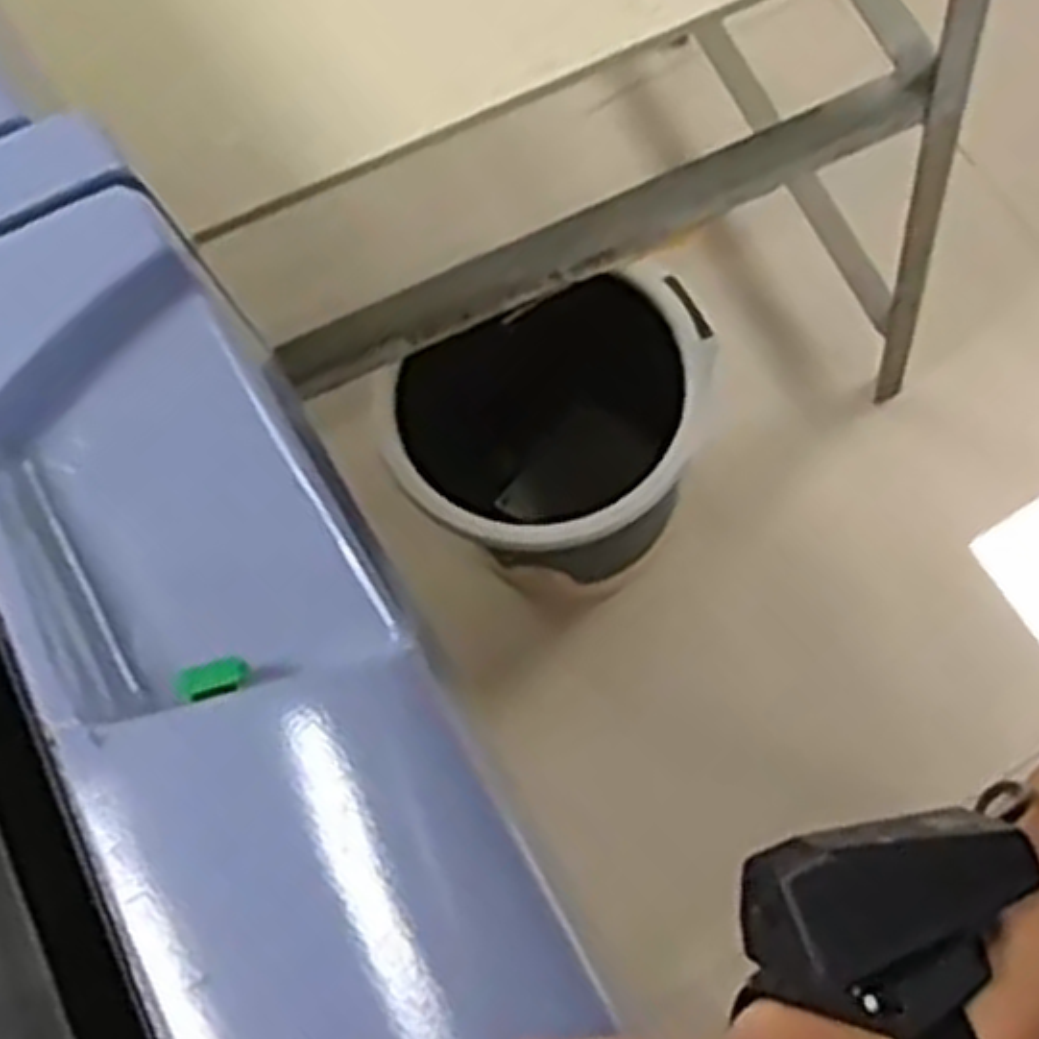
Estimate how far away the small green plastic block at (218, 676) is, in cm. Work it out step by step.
Edge pixels: (177, 689), (251, 668)
True size ≈ 2.0 cm
Apparent size = √((251 - 177)² + (689 - 668)²) = 77 px
Focal length ≈ 1430 px
Depth = focal length × true size / apparent size = 1430 × 2.0 / 77 = 37.1 cm
